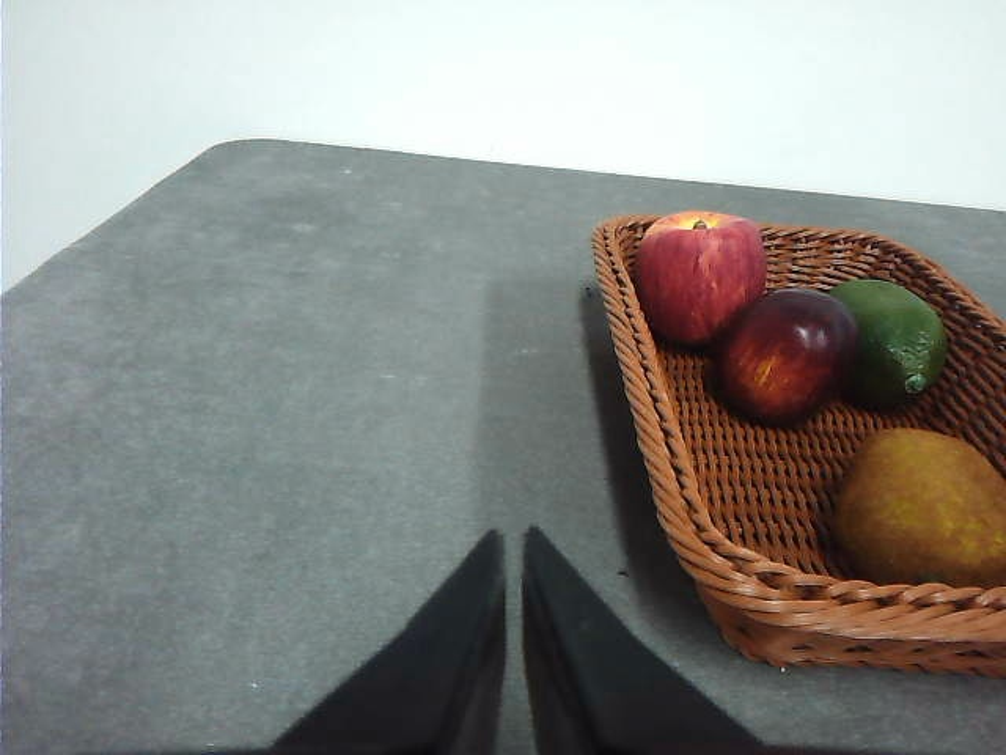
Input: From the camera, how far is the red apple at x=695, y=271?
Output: 362 millimeters
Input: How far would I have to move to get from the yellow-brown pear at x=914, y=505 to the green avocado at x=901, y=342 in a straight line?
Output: 123 millimeters
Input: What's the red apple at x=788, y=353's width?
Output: 68 millimeters
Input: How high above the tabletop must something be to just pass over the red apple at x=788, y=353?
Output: 68 millimeters
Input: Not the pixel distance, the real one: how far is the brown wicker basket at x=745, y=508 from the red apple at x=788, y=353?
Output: 74 millimeters
